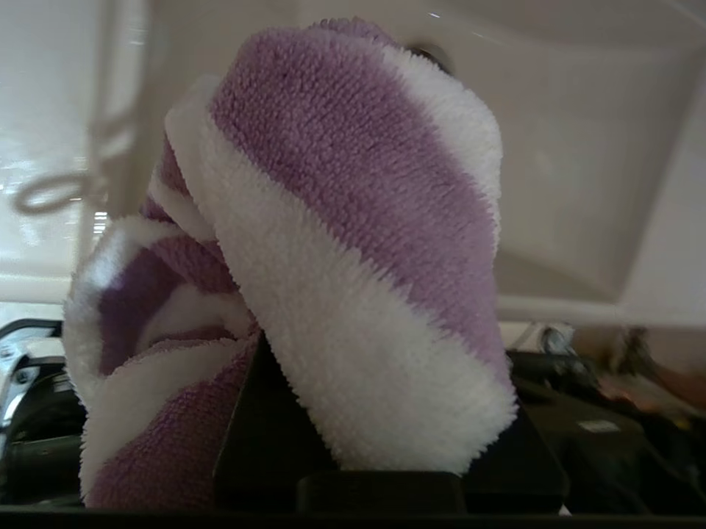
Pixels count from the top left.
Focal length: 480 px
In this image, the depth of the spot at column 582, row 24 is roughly 56.7 cm.
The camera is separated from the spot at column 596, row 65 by 58.6 cm.
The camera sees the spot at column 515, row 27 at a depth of 54.7 cm.
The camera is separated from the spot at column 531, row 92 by 58.2 cm.
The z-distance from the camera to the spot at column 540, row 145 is 60.6 cm.
